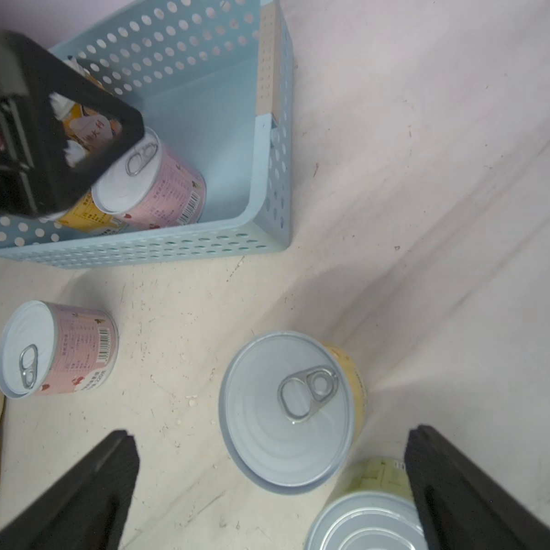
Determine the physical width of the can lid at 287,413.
Approximately 74 millimetres.
